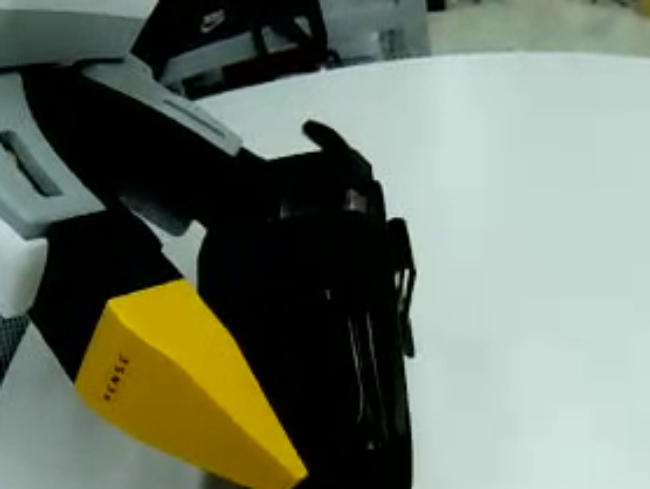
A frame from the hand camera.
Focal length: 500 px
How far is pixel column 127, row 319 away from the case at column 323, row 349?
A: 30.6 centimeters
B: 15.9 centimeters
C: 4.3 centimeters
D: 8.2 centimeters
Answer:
C
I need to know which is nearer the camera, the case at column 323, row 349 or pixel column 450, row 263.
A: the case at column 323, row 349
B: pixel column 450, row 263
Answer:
A
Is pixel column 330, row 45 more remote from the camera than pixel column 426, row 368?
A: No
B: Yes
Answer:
B
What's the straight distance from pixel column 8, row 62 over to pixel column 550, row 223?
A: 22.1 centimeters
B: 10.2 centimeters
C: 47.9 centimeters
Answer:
A
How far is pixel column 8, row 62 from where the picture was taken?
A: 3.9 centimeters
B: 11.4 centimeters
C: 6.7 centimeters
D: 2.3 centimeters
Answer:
B
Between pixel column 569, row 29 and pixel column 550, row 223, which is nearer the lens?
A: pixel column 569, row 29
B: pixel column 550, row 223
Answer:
B
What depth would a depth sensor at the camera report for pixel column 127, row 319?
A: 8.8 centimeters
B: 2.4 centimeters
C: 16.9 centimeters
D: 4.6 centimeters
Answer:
A
